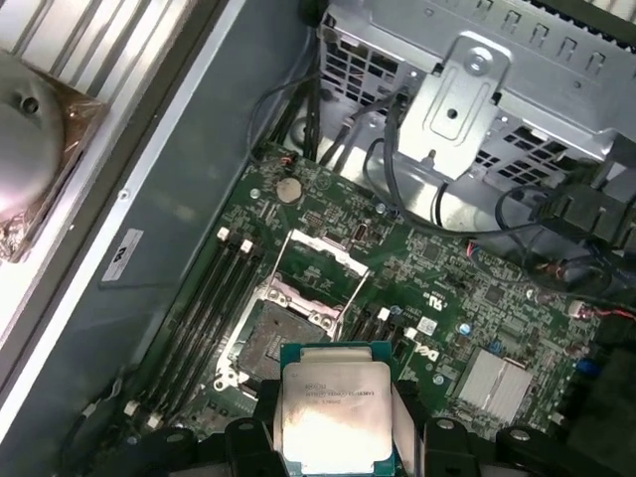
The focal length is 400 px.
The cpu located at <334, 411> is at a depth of 6.0in.
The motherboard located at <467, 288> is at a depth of 12.2in.
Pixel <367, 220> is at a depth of 11.9in.
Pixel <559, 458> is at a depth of 3.8in.
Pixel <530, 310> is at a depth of 12.1in.
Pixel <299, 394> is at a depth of 6.1in.
